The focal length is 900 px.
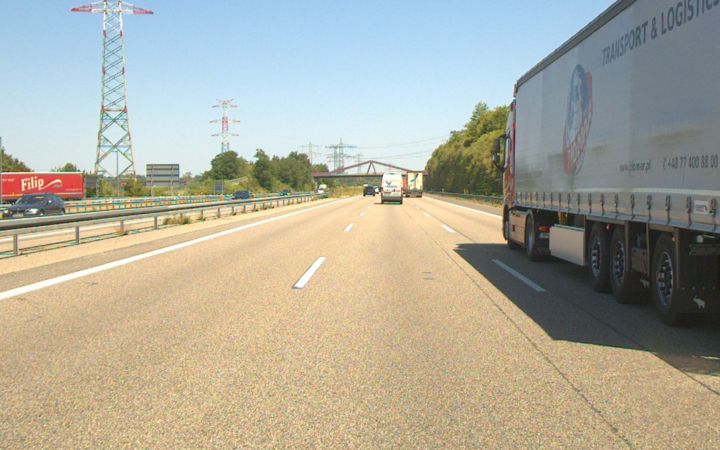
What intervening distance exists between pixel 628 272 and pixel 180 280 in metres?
7.11

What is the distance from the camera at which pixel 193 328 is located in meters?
9.96

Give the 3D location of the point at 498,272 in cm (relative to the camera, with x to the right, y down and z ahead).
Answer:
(255, 84, 1651)

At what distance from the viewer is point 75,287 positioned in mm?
13712

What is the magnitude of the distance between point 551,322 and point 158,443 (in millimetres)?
5887

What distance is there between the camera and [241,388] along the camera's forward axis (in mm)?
6988

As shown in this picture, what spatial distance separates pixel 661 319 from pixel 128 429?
6.99 metres

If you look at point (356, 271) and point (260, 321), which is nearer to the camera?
point (260, 321)

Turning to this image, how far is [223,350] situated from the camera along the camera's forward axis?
866 cm

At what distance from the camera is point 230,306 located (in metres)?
11.8

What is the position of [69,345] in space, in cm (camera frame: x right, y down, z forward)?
(-279, 110, 890)

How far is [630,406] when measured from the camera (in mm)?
6491

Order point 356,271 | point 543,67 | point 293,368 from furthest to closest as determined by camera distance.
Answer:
point 543,67 > point 356,271 > point 293,368

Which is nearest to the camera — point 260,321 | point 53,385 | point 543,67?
point 53,385

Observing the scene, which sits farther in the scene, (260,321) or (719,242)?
(260,321)

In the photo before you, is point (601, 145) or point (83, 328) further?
point (601, 145)

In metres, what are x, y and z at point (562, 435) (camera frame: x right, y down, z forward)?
(1.27, 1.26, 5.67)

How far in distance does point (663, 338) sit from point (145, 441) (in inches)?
235

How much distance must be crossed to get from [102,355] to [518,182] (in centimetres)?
1475

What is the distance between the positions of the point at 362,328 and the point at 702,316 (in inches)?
143

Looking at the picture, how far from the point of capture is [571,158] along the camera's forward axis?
1528 cm

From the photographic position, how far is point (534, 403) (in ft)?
21.6

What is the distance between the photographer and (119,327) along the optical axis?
394 inches
